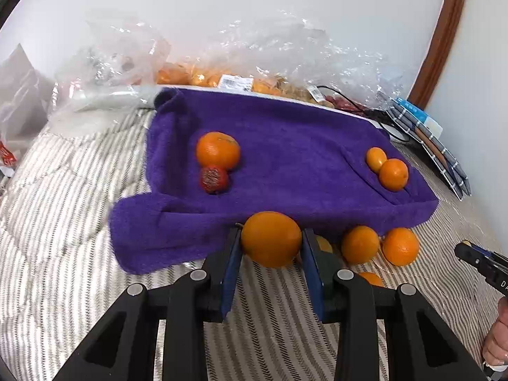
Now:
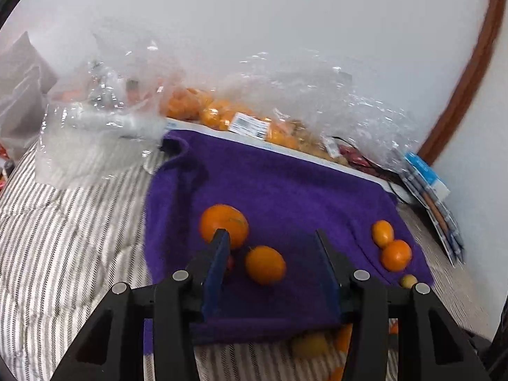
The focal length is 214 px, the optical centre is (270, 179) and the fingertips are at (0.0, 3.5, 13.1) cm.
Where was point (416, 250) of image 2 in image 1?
[413, 171]
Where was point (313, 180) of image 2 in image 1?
[301, 119]
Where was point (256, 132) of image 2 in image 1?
[242, 88]
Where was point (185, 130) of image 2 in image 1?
[176, 88]
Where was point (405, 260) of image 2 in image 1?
[403, 175]
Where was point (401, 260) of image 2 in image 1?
[399, 174]
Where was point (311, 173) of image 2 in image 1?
[298, 113]
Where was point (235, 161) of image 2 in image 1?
[224, 108]
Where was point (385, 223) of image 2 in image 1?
[378, 150]
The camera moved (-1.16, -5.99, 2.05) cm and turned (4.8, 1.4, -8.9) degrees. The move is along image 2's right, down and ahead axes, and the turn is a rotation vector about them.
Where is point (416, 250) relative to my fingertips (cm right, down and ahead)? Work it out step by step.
Same point in image 1: (413, 171)
Lens distortion: too large to triangulate
Estimated depth: about 25.2 cm
Right of the camera: about 21.8 cm
Down from the camera: about 10.6 cm
Offset = (right, down, depth) - fingertips = (21.8, 10.6, 25.2) - (0.0, 3.5, 13.1) = (21.8, 7.1, 12.1) cm
Between the fingers? no
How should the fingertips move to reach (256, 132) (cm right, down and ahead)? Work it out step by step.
Same point in image 1: (242, 88)
Lens distortion: too large to triangulate
Estimated depth: about 32.9 cm
Right of the camera = (x - centre x) * depth / focal length = (256 - 270) * 32.9 / 214 = -2.2 cm
Down from the camera = (y - centre y) * depth / focal length = (132 - 179) * 32.9 / 214 = -7.2 cm
Offset = (right, down, depth) - fingertips = (-2.2, -7.2, 32.9) - (0.0, 3.5, 13.1) = (-2.2, -10.7, 19.8) cm
Between the fingers? no
